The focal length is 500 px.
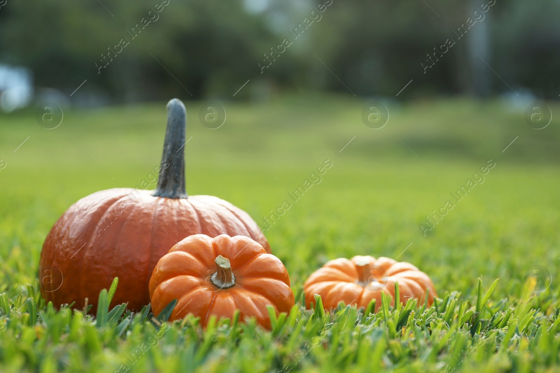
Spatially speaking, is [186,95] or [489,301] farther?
[186,95]

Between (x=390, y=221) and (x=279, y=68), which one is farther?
(x=279, y=68)

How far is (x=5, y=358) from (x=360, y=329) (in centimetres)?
123

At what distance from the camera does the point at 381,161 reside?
19.0 meters

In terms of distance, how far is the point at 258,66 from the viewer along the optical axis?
142 ft

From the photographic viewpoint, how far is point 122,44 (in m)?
29.7

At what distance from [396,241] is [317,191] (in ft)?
16.3

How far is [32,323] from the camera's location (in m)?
2.03

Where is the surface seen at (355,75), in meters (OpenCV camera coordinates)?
(6.69, -9.84, 43.96)

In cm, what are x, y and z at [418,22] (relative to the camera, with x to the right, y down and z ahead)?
(1087, -1291, 3906)

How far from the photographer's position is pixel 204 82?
4592 centimetres

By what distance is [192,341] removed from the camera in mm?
1743

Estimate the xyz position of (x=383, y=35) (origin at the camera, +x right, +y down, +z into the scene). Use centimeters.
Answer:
(838, -1221, 4018)

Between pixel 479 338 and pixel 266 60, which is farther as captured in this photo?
pixel 266 60

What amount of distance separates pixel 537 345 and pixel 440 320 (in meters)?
0.41

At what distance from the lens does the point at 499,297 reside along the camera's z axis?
2884 millimetres

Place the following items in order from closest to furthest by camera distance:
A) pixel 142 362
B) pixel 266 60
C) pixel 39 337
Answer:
pixel 142 362, pixel 39 337, pixel 266 60

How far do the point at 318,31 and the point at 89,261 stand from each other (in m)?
40.7

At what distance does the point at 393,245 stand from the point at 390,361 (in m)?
2.68

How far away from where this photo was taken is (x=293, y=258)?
11.9 feet

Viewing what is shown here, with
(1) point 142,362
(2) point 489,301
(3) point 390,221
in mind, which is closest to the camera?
(1) point 142,362

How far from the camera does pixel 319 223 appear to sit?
5.43 metres

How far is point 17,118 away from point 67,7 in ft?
24.8
